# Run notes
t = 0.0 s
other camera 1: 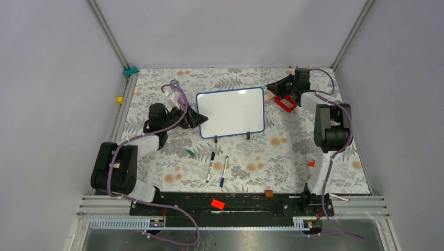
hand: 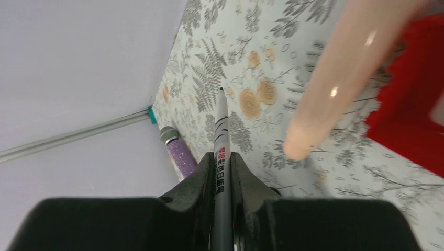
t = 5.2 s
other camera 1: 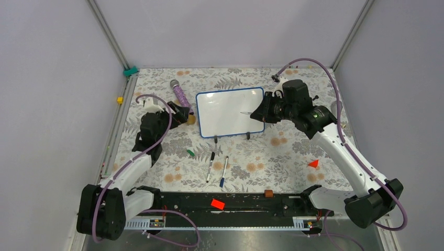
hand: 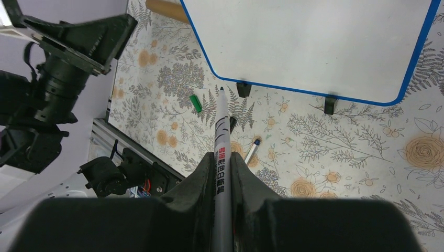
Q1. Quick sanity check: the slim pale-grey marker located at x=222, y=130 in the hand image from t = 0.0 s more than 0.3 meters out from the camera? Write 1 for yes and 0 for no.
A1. 0

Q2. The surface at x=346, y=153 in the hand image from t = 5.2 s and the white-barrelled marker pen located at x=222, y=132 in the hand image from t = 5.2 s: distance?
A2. Taking depth into account, the surface at x=346, y=153 in the hand image from t = 5.2 s and the white-barrelled marker pen located at x=222, y=132 in the hand image from t = 5.2 s are 0.269 meters apart.

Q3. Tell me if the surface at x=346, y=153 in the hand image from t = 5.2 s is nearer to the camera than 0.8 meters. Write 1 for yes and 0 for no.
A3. 1

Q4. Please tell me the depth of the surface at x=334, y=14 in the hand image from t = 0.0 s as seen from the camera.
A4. The image puts the surface at x=334, y=14 in the hand image from t = 0.0 s at a depth of 0.158 meters.

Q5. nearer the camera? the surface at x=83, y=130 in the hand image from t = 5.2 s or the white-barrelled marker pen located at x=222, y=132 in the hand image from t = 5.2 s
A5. Comparing the surface at x=83, y=130 in the hand image from t = 5.2 s with the white-barrelled marker pen located at x=222, y=132 in the hand image from t = 5.2 s, the nearer to the camera is the white-barrelled marker pen located at x=222, y=132 in the hand image from t = 5.2 s.

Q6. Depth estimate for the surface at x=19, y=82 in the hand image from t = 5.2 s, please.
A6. The surface at x=19, y=82 in the hand image from t = 5.2 s sits 0.313 meters from the camera.

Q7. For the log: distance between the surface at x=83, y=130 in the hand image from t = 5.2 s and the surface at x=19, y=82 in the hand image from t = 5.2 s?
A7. The actual distance between the surface at x=83, y=130 in the hand image from t = 5.2 s and the surface at x=19, y=82 in the hand image from t = 5.2 s is close to 0.499 meters.

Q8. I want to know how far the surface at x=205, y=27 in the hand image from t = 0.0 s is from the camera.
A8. The camera sees the surface at x=205, y=27 in the hand image from t = 0.0 s at a depth of 0.315 meters.

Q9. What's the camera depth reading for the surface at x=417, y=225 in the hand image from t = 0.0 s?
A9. Relative to the camera, the surface at x=417, y=225 in the hand image from t = 0.0 s sits at a depth of 0.154 meters.

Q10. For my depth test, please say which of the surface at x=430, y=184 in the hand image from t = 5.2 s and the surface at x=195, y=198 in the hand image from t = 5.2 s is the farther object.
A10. Given the surface at x=430, y=184 in the hand image from t = 5.2 s and the surface at x=195, y=198 in the hand image from t = 5.2 s, the farther one from the lens is the surface at x=430, y=184 in the hand image from t = 5.2 s.

